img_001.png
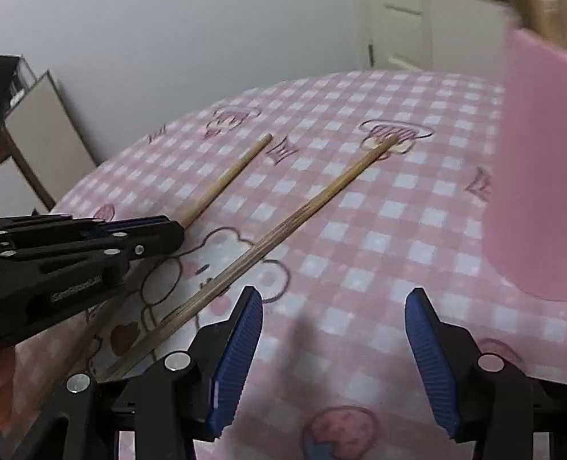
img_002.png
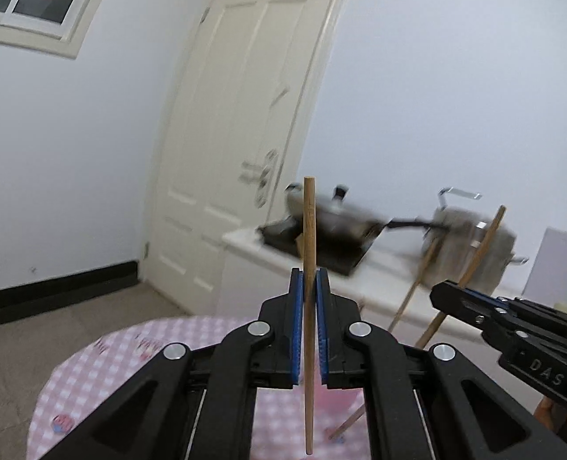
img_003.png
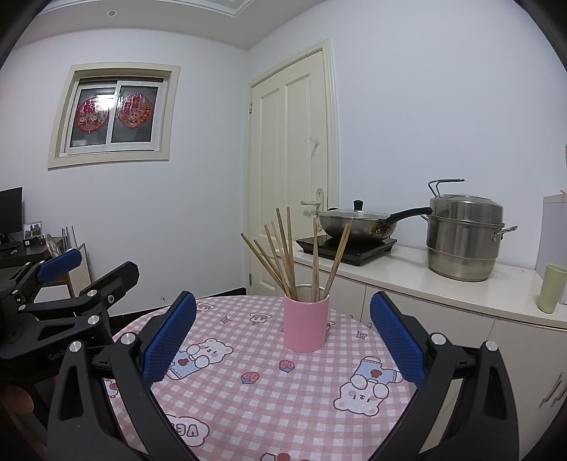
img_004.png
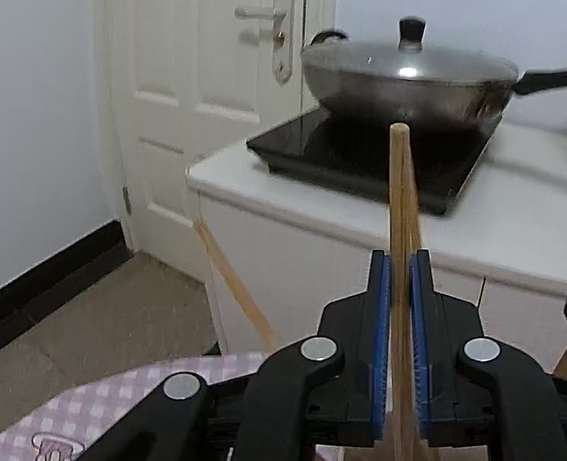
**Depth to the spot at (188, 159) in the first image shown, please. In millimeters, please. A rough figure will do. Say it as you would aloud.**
Two hundred seventy-six millimetres

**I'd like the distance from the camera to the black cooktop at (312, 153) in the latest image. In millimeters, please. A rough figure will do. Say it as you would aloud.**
Five hundred thirty-eight millimetres

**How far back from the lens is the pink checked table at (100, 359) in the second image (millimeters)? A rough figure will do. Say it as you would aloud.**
Two hundred seventy-nine millimetres

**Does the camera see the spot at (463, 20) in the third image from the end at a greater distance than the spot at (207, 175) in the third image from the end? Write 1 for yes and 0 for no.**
0

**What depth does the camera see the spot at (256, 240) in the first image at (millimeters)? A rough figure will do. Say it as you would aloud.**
One hundred ninety-six millimetres

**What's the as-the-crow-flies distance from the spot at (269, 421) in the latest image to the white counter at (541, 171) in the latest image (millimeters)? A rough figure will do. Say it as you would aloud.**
Six hundred thirty-two millimetres

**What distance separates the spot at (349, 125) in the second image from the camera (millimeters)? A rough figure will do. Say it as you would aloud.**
Nine hundred ninety-six millimetres

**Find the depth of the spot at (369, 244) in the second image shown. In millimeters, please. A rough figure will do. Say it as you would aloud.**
Eight hundred fifty-two millimetres

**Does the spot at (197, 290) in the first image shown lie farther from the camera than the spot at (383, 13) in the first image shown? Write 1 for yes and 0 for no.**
0

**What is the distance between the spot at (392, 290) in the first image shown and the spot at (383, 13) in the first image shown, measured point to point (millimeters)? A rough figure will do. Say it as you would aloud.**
One thousand four hundred seventy-eight millimetres

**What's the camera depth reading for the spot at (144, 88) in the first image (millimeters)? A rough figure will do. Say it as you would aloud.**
One thousand three hundred twenty-eight millimetres

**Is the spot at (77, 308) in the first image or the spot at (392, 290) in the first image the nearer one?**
The spot at (77, 308) in the first image

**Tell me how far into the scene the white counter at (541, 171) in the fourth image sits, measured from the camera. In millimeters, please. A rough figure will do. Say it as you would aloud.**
Five hundred sixty-three millimetres

